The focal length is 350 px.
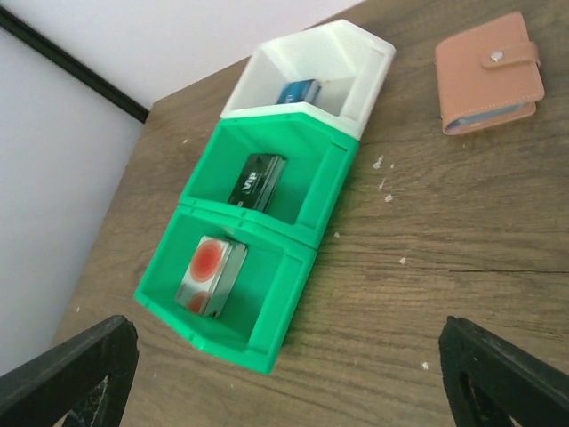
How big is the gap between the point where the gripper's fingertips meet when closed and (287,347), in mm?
261

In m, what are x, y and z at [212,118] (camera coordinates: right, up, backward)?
(-0.126, 0.171, -0.627)

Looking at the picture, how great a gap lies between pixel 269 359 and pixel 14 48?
31.31 inches

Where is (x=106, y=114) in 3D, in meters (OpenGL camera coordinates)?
(-0.422, 0.237, -0.822)

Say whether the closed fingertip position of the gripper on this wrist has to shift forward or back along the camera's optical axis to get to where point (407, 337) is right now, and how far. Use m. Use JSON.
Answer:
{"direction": "forward", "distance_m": 0.180}

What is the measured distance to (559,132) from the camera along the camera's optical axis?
0.269 metres

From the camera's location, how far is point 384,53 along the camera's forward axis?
1.228 feet

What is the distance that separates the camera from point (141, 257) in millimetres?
574

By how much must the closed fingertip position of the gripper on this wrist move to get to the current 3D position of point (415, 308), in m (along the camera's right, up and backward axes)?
(0.106, -0.043, -0.185)

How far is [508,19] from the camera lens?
0.315 metres

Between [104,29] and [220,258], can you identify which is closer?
[220,258]

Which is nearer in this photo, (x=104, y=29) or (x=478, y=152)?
(x=478, y=152)

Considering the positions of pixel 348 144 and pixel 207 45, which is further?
pixel 207 45

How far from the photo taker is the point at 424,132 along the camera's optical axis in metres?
0.344

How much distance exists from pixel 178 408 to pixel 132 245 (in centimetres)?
31.1

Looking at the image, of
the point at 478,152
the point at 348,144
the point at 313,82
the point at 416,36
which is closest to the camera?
the point at 478,152

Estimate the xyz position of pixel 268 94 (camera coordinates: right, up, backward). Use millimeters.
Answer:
(-20, 165, -480)

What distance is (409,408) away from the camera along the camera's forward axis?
25.4 centimetres

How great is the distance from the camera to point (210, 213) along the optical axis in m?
0.369

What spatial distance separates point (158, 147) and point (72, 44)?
11.23 inches

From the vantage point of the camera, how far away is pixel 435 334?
0.867 feet

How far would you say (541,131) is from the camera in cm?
27.8

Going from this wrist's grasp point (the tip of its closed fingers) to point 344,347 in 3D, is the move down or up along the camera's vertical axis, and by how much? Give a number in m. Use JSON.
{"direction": "down", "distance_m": 0.083}

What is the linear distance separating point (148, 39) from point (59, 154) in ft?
1.020

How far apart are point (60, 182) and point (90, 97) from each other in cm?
21.4

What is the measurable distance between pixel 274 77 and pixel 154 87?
1.459 ft

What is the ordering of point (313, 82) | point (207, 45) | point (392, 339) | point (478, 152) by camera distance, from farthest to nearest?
point (207, 45), point (313, 82), point (478, 152), point (392, 339)
